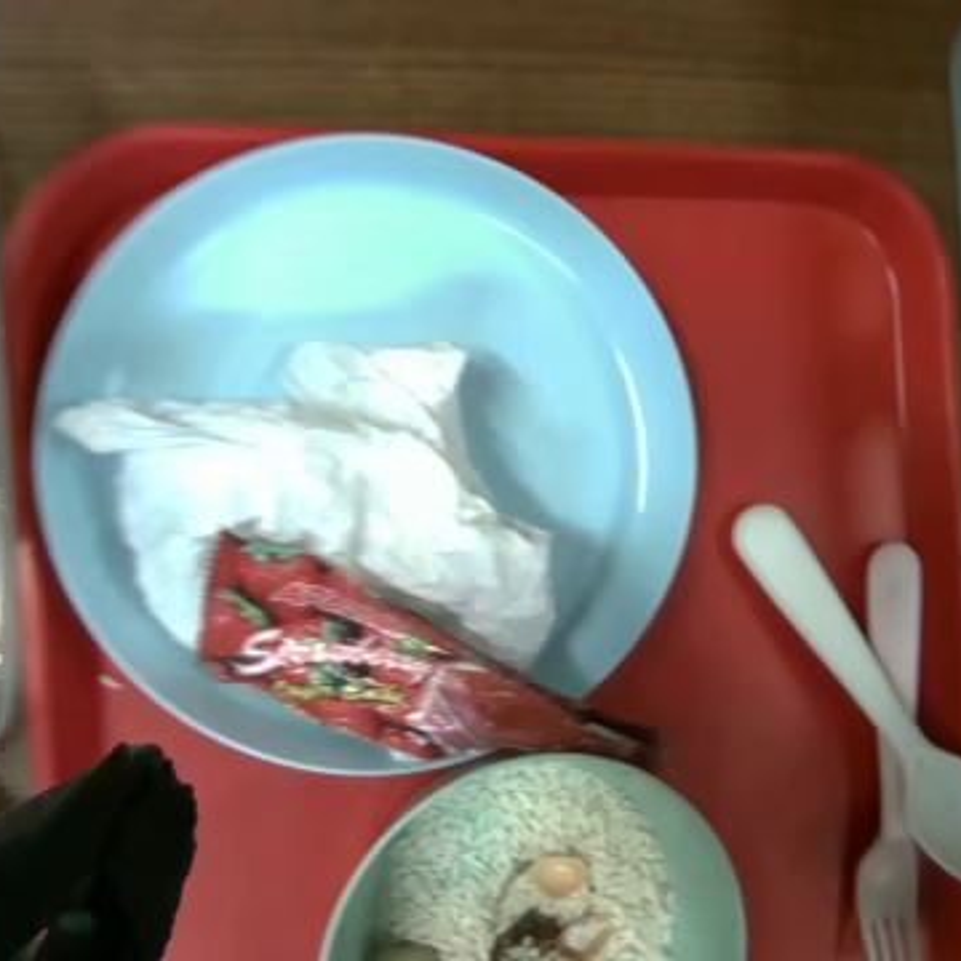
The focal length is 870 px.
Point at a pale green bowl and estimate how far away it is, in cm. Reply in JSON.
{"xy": [537, 868], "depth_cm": 26.9}
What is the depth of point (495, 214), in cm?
26.8
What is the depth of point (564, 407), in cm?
28.6
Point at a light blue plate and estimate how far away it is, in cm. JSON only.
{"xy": [548, 294], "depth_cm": 28.0}
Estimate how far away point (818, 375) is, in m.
0.314
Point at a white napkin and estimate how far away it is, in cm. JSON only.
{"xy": [327, 481], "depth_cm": 22.3}
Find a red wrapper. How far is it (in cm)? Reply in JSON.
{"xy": [377, 655], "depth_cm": 24.1}
